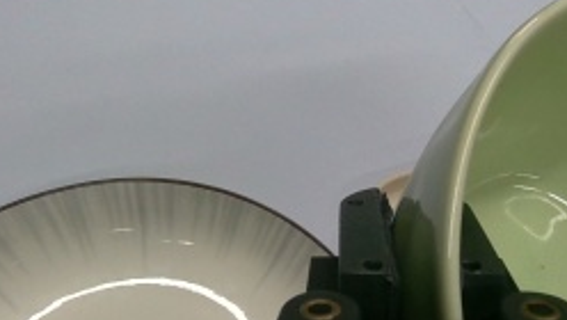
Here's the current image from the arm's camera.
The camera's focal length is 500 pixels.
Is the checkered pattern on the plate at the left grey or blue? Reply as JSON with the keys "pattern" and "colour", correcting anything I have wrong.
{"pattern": "streaks running out toward the rim, not checkered", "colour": "grey"}
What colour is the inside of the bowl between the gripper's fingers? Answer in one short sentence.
The inside of the bowl is light green.
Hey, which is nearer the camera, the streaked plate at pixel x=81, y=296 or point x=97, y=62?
the streaked plate at pixel x=81, y=296
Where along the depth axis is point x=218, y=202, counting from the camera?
19.7 cm
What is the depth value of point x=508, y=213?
13.2 cm
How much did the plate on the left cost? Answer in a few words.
Can't tell from the photo.
